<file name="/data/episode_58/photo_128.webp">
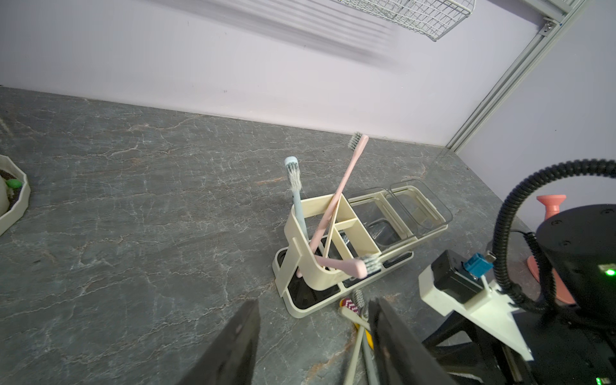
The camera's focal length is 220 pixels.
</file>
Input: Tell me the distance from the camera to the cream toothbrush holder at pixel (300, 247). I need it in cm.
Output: About 21.0 cm.
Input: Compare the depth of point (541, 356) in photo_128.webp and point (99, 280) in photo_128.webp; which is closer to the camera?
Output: Point (541, 356) in photo_128.webp.
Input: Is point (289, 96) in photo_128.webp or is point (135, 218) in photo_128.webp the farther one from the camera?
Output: Point (289, 96) in photo_128.webp.
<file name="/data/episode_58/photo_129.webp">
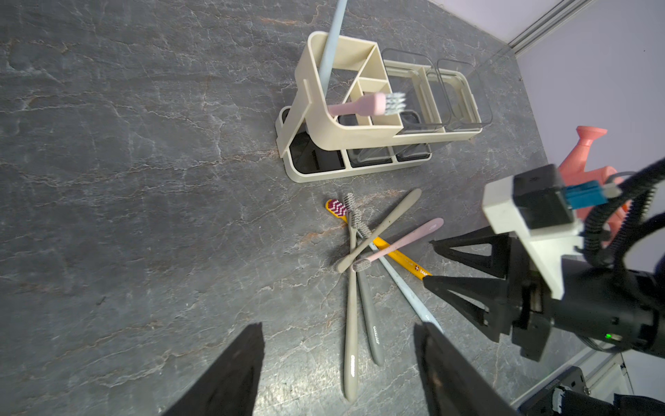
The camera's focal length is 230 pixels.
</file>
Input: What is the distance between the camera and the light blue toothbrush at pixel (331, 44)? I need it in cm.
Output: About 18.7 cm.
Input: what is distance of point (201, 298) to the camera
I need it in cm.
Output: About 20.3 cm.
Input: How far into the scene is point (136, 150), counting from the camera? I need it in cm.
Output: About 20.6 cm.
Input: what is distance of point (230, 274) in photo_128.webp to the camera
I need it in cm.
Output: About 27.0 cm.
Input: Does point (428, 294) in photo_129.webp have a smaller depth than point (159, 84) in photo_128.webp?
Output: Yes.
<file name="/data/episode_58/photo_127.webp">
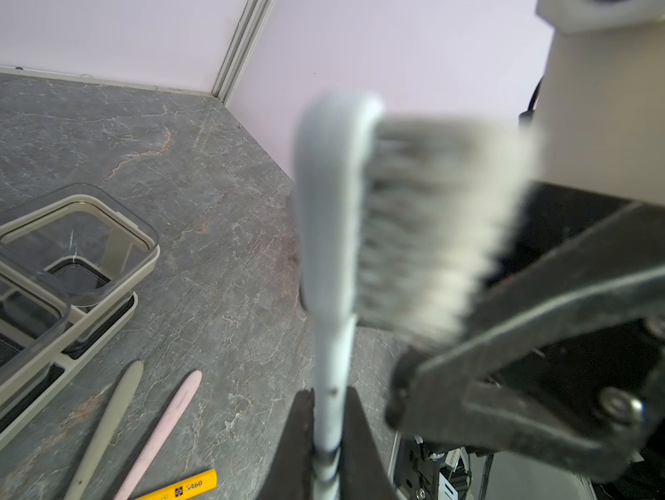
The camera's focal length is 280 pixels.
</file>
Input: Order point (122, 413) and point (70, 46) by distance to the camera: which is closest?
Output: Point (122, 413).
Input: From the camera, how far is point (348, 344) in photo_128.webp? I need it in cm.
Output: About 25.8 cm.
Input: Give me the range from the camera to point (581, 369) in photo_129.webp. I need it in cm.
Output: About 44.7 cm.
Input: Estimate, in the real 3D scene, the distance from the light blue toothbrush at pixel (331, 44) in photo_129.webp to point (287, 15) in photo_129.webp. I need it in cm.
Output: About 18.9 cm.
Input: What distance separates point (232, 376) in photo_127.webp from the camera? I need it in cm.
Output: About 31.2 cm.
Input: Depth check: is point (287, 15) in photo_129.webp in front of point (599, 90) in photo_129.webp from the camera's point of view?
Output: Yes.
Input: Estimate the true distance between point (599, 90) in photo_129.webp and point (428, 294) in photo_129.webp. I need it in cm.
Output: About 66.0 cm.
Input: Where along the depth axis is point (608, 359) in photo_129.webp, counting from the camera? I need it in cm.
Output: About 50.3 cm.
